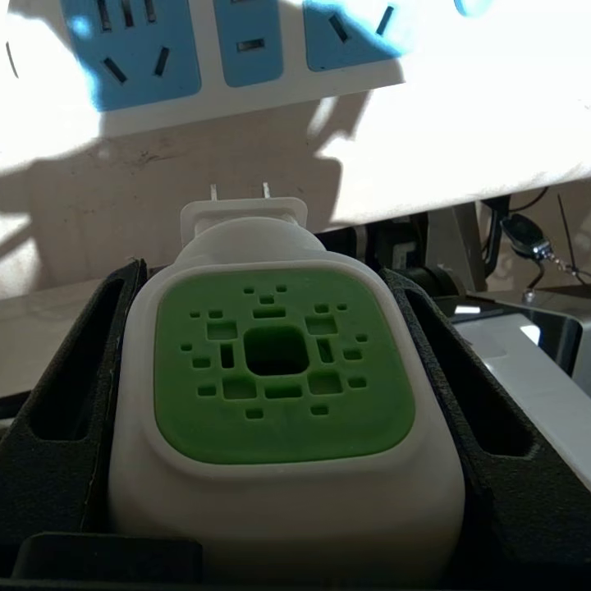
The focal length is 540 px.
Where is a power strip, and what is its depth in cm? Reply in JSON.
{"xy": [129, 64], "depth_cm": 15.7}
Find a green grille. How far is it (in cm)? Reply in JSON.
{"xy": [282, 388], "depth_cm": 7.6}
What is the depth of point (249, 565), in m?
0.066
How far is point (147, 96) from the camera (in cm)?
16.2
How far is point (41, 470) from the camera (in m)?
0.072
